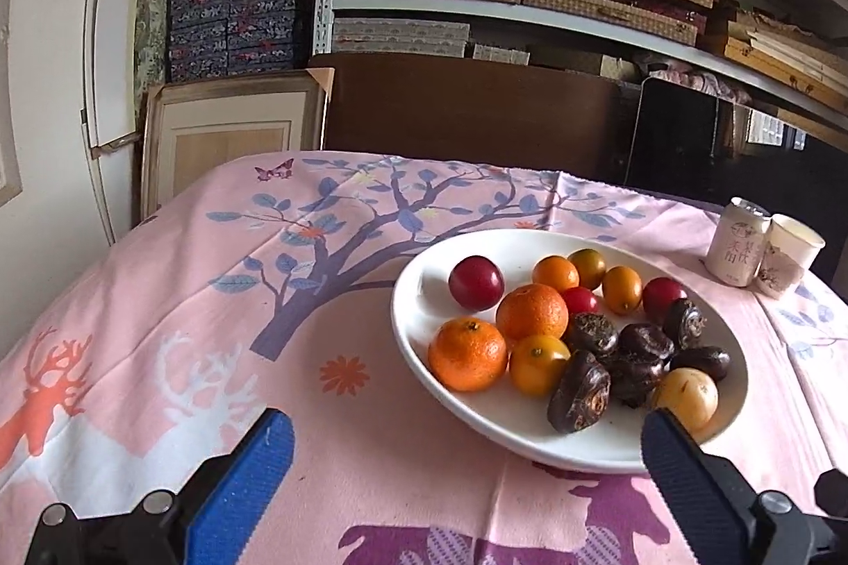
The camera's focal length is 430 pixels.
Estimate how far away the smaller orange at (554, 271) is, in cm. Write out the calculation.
Actual span ≈ 3.7 cm
Opposite edges: (536, 265), (580, 281)
Span in the image = √((580 - 536)² + (281 - 265)²) = 47 px
Depth = focal length × actual span / span in the image = 430 × 3.7 / 47 = 33.9 cm
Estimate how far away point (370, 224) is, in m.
0.423
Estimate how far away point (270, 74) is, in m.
1.019
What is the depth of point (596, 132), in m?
1.106
